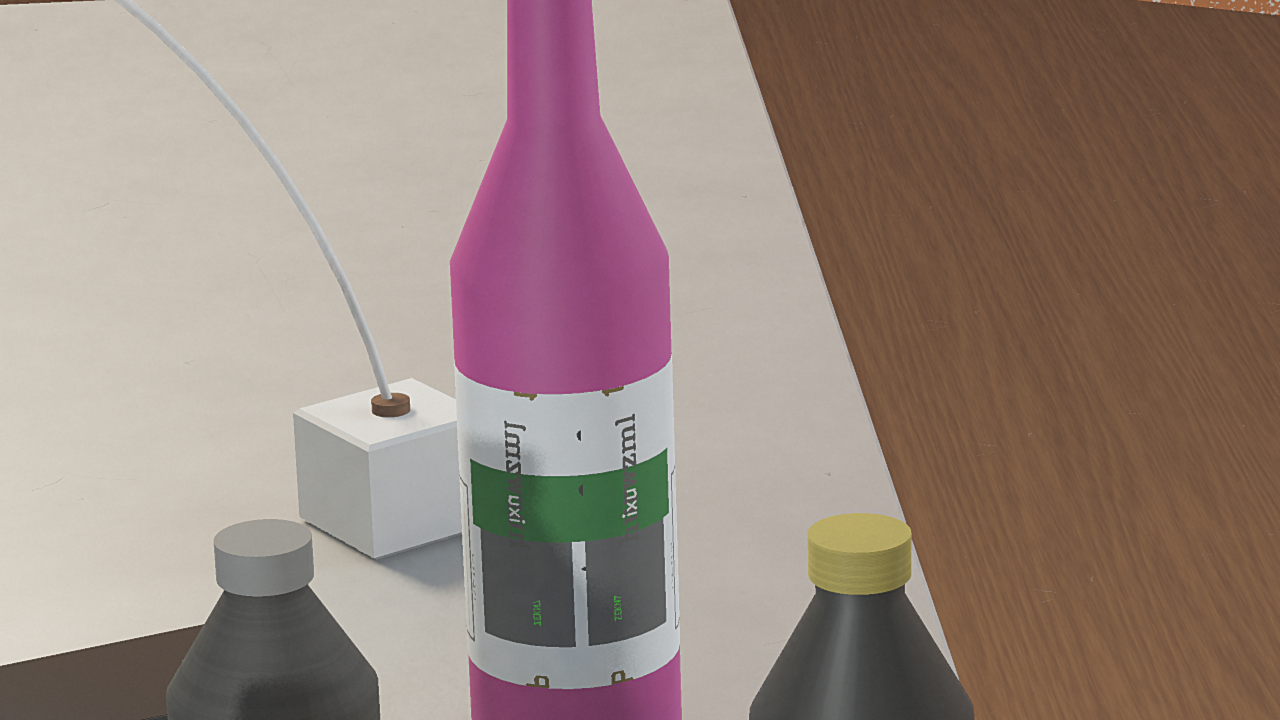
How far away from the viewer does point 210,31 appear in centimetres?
243.6

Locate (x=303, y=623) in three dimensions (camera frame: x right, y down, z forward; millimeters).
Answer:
(-102, 80, 1273)

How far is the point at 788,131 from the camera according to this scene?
426.3cm

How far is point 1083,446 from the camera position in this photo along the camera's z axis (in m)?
3.416

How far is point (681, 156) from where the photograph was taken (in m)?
2.180

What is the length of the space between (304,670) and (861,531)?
0.598 feet

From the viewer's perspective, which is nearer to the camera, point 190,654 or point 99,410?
point 190,654

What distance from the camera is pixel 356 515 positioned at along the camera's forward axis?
5.518ft

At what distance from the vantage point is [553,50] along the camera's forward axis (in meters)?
1.408

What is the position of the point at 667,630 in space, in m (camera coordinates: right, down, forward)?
(0.010, 0.096, 1.478)

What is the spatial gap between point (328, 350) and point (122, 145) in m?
0.356

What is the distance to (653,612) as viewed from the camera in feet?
4.816

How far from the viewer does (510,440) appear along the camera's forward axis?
4.711 ft

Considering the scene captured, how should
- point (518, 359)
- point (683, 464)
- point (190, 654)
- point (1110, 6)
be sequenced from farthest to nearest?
1. point (1110, 6)
2. point (683, 464)
3. point (518, 359)
4. point (190, 654)

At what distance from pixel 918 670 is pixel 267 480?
611mm

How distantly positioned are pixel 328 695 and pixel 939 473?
212.6cm

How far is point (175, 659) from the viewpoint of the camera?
5.166 ft

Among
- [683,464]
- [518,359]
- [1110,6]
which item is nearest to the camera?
[518,359]

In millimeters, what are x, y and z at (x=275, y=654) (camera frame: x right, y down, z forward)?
(-110, 89, 1267)

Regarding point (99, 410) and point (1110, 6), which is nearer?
point (99, 410)

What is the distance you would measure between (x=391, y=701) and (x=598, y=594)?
0.135m

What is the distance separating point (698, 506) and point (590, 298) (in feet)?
1.058

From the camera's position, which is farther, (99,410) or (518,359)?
(99,410)
